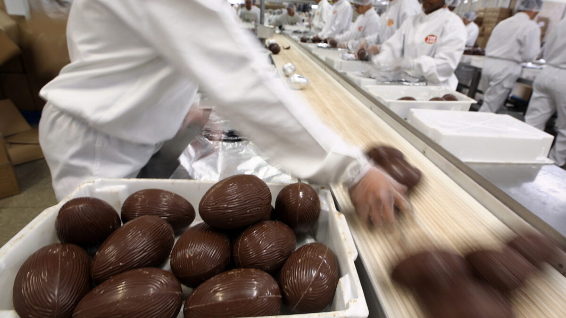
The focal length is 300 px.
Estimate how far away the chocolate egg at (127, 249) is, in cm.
57.0
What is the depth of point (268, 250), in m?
0.592
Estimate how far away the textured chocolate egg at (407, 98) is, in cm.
176.9
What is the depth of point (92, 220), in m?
0.608
